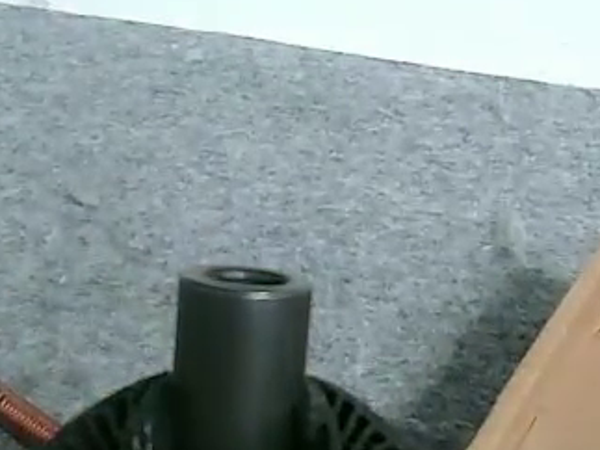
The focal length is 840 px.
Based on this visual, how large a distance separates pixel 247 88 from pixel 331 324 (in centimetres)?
17.1

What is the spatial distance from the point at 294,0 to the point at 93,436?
1.269ft

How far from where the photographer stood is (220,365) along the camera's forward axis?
0.369 feet

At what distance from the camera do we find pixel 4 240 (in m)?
0.314

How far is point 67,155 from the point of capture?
0.364 meters

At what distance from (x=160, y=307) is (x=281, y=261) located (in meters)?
0.053

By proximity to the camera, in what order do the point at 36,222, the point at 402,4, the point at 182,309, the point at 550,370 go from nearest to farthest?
the point at 182,309
the point at 550,370
the point at 36,222
the point at 402,4

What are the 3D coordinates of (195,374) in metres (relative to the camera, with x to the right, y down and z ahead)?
(-0.014, 0.020, 0.114)

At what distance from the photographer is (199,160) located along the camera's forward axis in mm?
372

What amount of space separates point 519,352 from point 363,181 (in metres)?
0.112

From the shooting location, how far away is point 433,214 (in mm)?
362

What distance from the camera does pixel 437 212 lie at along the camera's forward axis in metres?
0.362

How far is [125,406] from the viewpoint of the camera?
0.114 metres

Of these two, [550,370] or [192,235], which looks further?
[192,235]

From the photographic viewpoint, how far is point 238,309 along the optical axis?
0.111 m

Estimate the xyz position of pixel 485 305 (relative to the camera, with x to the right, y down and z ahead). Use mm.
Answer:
(70, 31, 317)

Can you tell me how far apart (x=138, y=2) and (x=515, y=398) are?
13.10 inches

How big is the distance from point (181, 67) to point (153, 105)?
0.135 feet

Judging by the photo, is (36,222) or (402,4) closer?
(36,222)

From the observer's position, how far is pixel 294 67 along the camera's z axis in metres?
0.452

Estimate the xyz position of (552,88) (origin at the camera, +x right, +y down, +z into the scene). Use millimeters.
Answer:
(140, -76, 469)

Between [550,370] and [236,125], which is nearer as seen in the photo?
[550,370]

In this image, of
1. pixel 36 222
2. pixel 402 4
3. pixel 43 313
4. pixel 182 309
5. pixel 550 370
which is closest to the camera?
pixel 182 309
